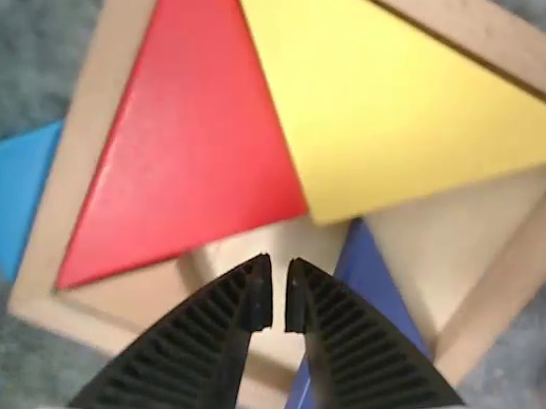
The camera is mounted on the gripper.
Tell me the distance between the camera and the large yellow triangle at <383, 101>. 4.2 inches.
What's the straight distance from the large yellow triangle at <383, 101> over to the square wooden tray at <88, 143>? Somewhere around 2.8 inches.
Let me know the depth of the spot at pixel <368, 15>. Around 3.9 inches.
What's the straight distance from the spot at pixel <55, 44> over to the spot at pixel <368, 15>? 3.1 inches
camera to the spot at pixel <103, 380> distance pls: About 3.4 inches.
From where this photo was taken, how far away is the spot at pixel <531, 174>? The camera is 4.6 inches from the spot at pixel <531, 174>.
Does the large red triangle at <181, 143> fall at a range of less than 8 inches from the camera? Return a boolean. True
